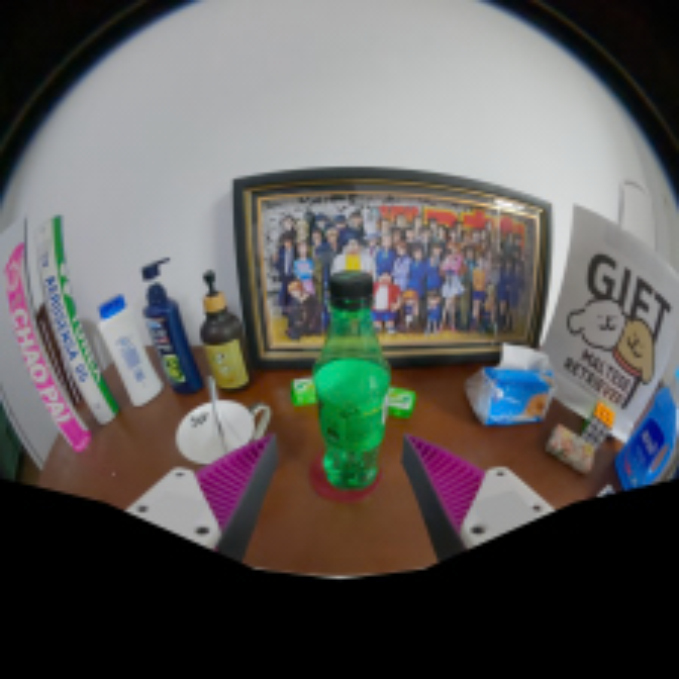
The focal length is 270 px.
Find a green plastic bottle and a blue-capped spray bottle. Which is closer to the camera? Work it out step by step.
Green plastic bottle: at (353, 377), depth ~ 18.7 cm
Blue-capped spray bottle: at (165, 319), depth ~ 35.3 cm
Depths: 18.7 < 35.3
Closer: green plastic bottle
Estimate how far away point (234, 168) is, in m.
0.394
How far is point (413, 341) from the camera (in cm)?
48.2
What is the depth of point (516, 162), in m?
0.374
